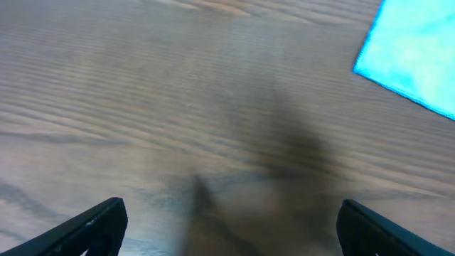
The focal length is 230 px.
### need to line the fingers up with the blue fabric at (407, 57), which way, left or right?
Going by the photo, right.

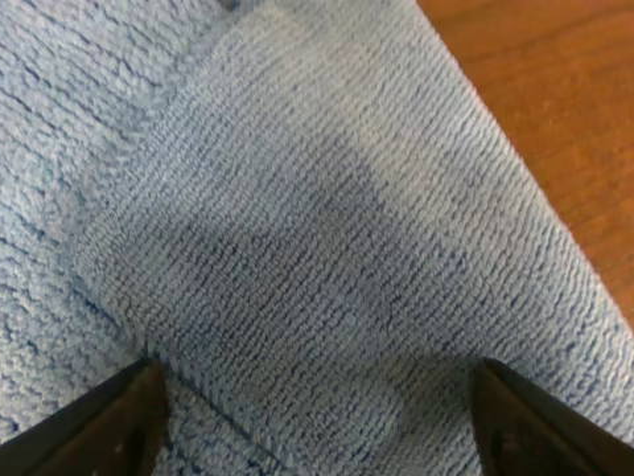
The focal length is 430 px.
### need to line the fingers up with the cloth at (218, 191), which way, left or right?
Going by the photo, left.

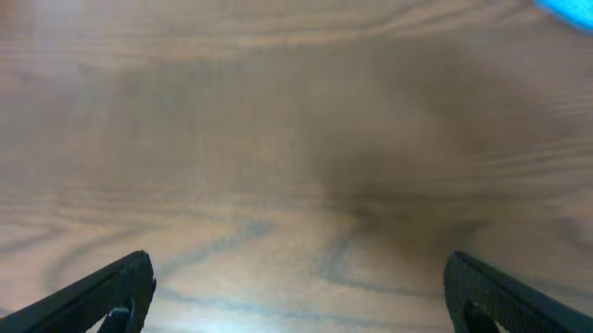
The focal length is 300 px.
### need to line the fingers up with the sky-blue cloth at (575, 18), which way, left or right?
Going by the photo, right.

